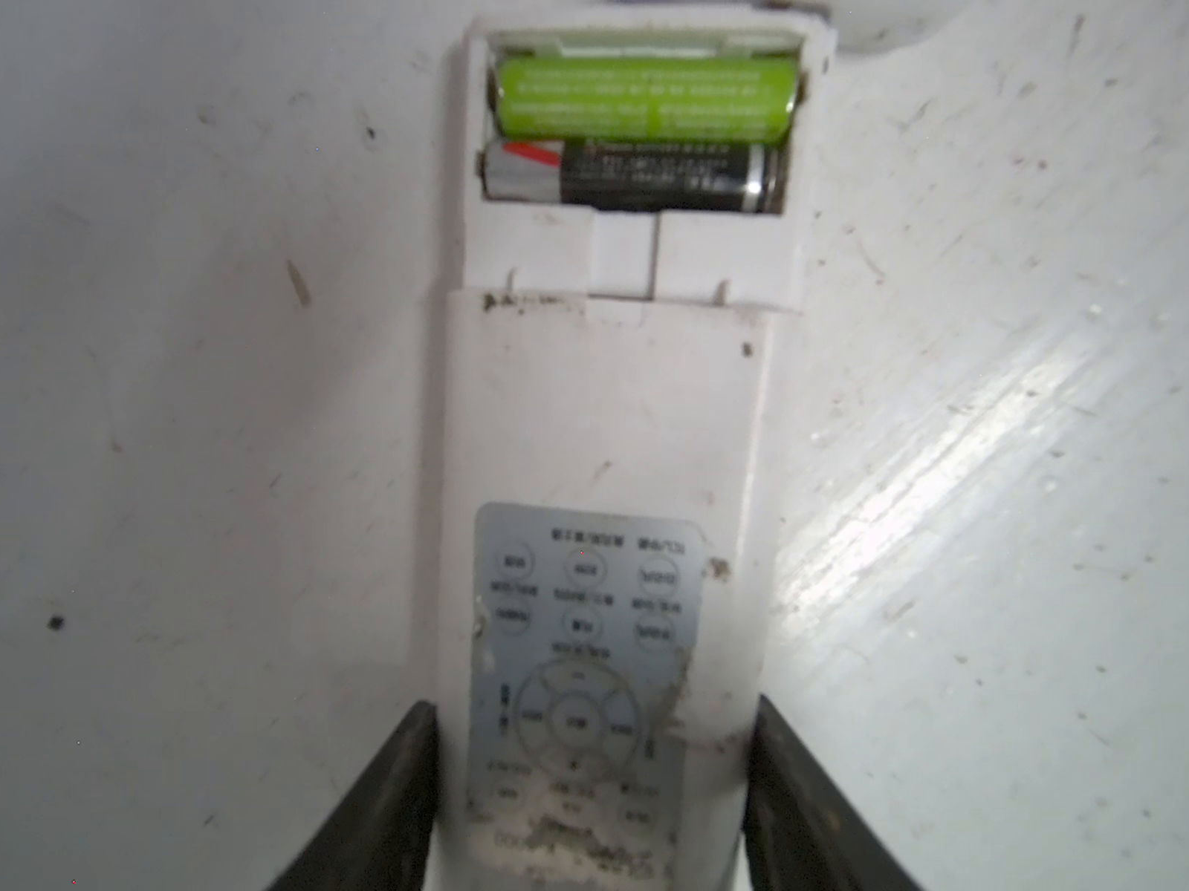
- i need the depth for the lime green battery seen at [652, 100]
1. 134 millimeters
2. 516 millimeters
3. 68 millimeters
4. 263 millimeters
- 3
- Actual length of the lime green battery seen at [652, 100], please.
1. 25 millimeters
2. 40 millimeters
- 2
